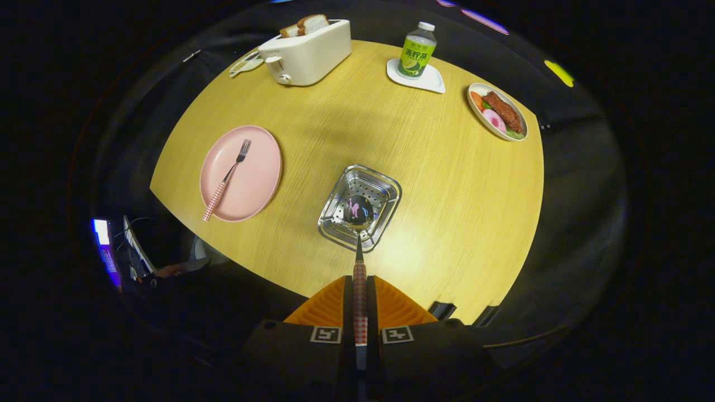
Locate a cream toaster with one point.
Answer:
(306, 56)

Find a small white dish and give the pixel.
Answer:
(246, 65)

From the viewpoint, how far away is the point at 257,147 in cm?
29.8

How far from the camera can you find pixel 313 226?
30.3cm

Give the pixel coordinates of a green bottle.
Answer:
[417, 53]

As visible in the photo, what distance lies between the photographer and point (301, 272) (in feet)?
0.978

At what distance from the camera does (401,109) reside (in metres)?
0.316

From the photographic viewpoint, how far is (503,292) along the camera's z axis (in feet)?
0.952

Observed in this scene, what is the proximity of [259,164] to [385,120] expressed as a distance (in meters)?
0.259

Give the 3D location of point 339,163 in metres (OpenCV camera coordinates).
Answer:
(-0.038, -0.090, 0.309)

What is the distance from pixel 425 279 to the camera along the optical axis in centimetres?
29.5

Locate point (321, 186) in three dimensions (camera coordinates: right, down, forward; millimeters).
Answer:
(-69, -43, 307)

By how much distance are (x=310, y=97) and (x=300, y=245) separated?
0.352m

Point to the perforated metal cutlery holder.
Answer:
(385, 186)

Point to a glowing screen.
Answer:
[101, 231]

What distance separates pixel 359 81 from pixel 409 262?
452 mm

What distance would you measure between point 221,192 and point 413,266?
396 millimetres

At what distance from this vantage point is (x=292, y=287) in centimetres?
29.7

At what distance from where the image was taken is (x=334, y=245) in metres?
0.301

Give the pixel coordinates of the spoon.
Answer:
(358, 212)
